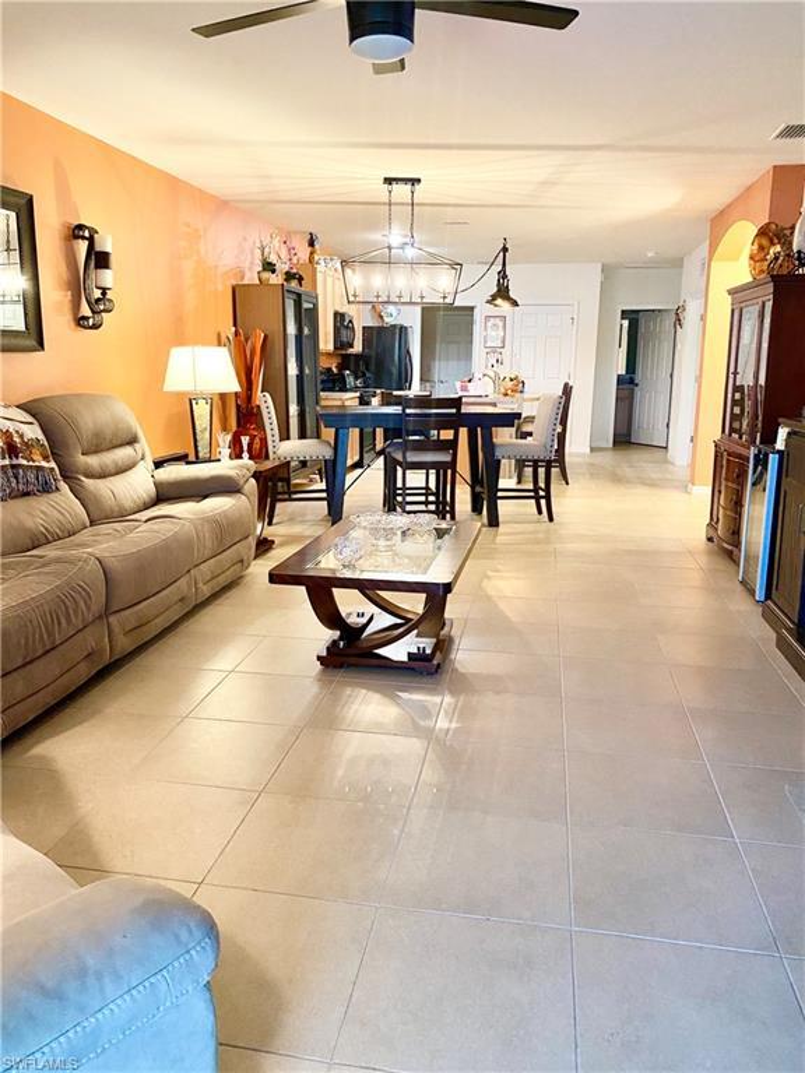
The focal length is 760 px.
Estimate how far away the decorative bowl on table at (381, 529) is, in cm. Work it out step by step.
Edges: (353, 526), (409, 526)
Real span ≈ 25.2 cm
Span in the image = 409 - 353 = 56 px
Distance from the camera = focal length · real span / span in the image = 760 · 25.2 / 56 = 342.0 cm
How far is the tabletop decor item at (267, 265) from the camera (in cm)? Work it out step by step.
Edges: (268, 242), (266, 284)
Real span ≈ 36.2 cm
Span in the image = √((268 - 266)² + (284 - 242)²) = 42 px
Distance from the camera = focal length · real span / span in the image = 760 · 36.2 / 42 = 655.0 cm
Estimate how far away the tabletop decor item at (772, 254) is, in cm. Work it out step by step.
Edges: (771, 221), (771, 276)
Real span ≈ 31.8 cm
Span in the image = 276 - 221 = 55 px
Distance from the camera = focal length · real span / span in the image = 760 · 31.8 / 55 = 439.4 cm
